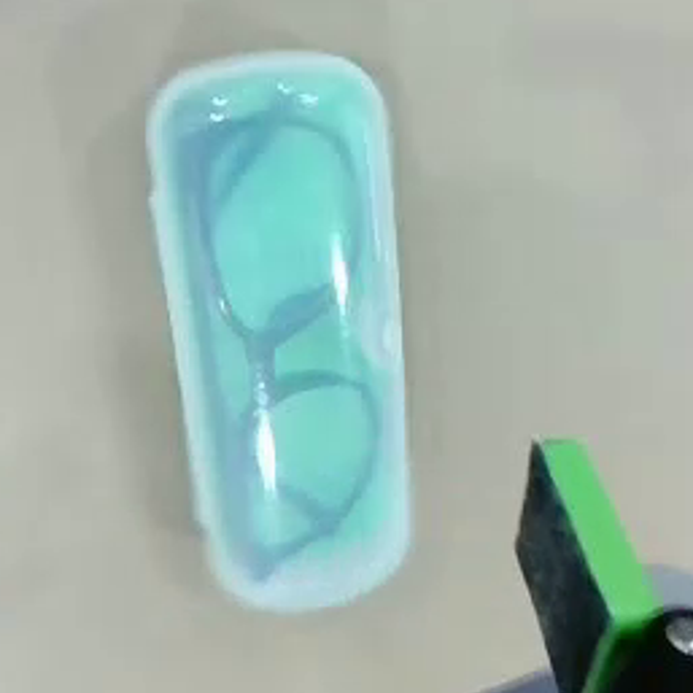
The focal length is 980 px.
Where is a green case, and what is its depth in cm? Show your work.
Pixel: (279, 362)
Edge pixels: (174, 339), (400, 324)
Size in the image = sqrt((400 - 174)^2 + (339 - 324)^2) = 226 px
True size ≈ 6.2 cm
Distance from the camera = focal length * true size / size in the image = 980 * 6.2 / 226 = 26.9 cm
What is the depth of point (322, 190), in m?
0.247
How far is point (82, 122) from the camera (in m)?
0.249
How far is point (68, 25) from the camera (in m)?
0.241
